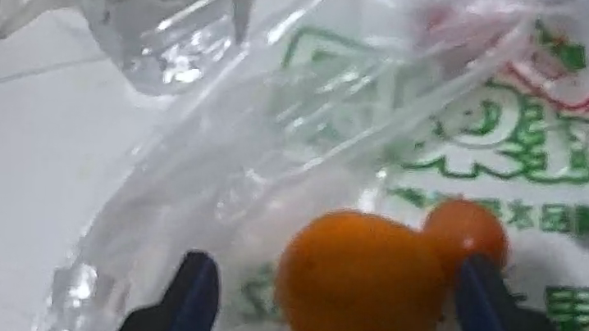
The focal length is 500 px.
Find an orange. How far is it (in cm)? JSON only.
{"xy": [358, 291], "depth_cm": 11.4}
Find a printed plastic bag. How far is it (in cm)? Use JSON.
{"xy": [468, 135], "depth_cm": 18.7}
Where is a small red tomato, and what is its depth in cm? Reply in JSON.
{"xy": [470, 231], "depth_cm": 13.5}
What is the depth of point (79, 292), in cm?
9.7
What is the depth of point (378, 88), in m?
0.172
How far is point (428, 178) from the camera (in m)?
0.177
